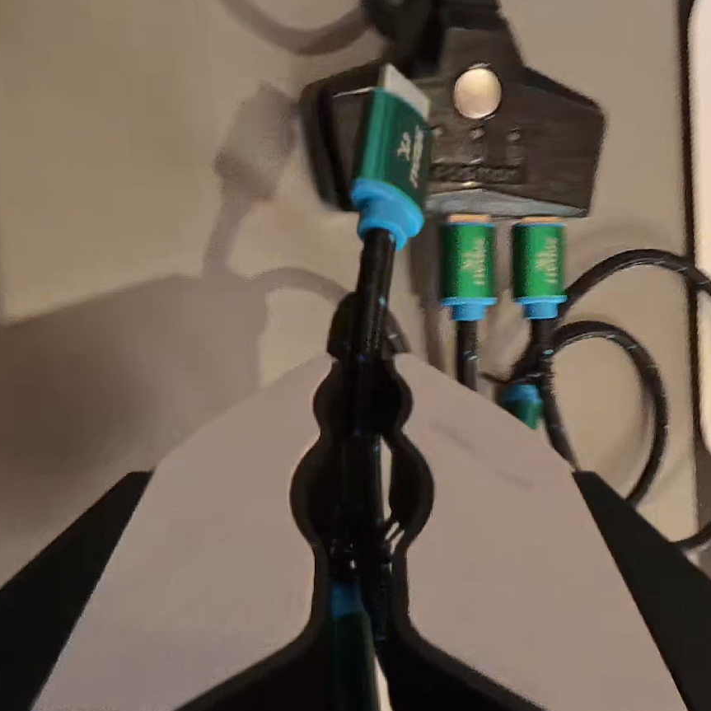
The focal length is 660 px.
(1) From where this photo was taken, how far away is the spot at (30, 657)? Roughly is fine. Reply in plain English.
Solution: Estimated at 68 millimetres.
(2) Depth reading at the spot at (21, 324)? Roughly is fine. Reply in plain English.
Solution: About 186 millimetres from the camera.
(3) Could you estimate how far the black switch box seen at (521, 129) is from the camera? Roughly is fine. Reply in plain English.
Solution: Estimated at 219 millimetres.
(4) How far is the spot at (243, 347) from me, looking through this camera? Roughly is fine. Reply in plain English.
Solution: The spot at (243, 347) sits about 214 millimetres away.
